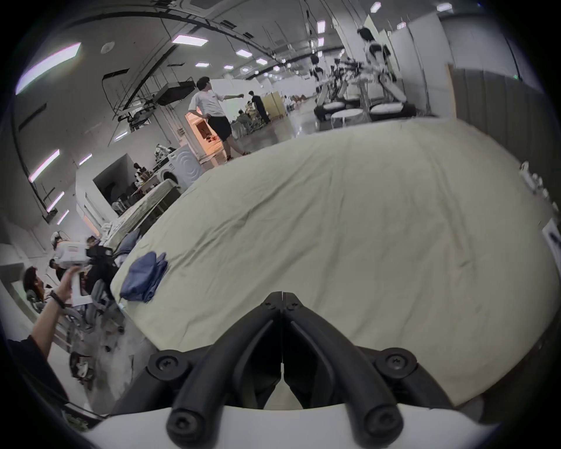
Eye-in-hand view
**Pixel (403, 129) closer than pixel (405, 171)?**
no

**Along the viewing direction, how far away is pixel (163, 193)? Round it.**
170 cm

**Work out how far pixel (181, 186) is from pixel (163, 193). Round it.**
86 cm

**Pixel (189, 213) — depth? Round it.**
69 cm

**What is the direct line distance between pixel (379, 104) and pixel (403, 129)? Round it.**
187 cm

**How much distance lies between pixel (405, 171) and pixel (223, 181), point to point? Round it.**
80 cm

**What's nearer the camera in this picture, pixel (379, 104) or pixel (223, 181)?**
pixel (223, 181)

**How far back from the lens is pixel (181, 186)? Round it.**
247 cm

